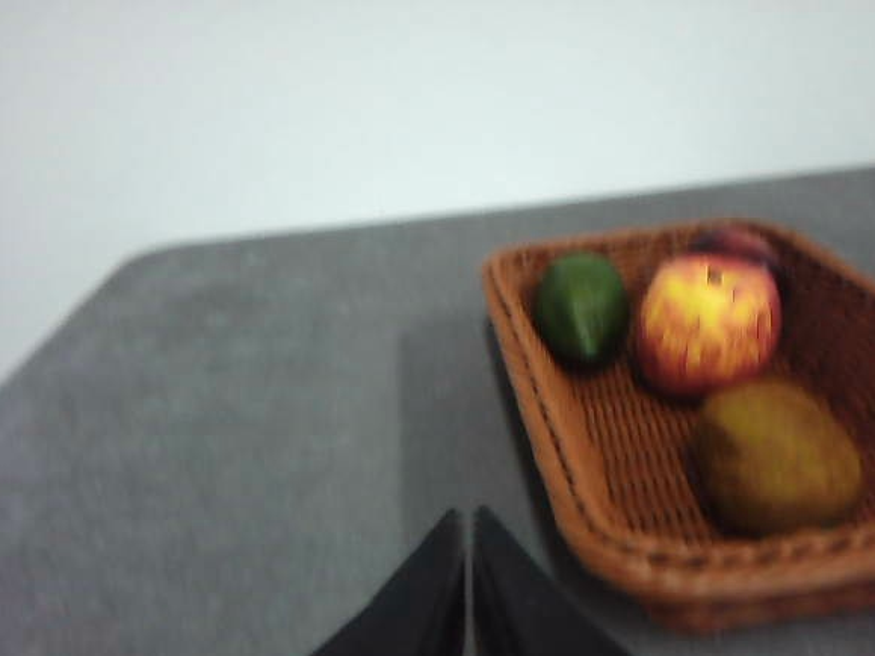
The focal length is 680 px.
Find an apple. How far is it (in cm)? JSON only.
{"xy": [708, 325], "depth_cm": 32.2}
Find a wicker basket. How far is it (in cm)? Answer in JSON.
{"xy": [606, 442], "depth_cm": 33.9}
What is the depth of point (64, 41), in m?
0.611
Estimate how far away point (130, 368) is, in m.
0.476
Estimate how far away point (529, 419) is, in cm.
27.9
